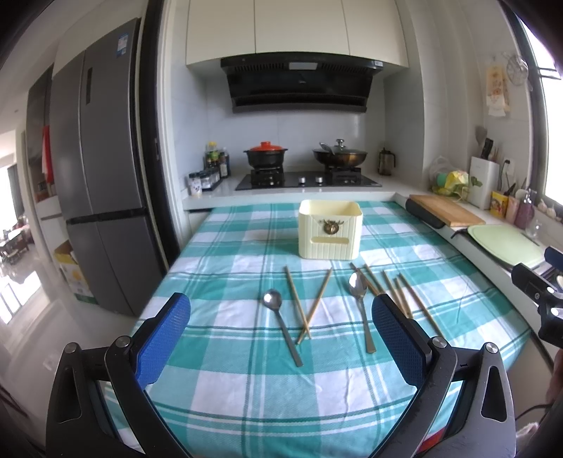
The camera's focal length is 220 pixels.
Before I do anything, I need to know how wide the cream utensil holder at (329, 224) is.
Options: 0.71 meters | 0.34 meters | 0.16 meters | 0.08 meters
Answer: 0.16 meters
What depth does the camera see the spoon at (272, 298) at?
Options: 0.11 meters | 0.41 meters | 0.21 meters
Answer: 0.41 meters
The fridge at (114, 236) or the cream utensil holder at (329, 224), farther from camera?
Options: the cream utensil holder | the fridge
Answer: the fridge
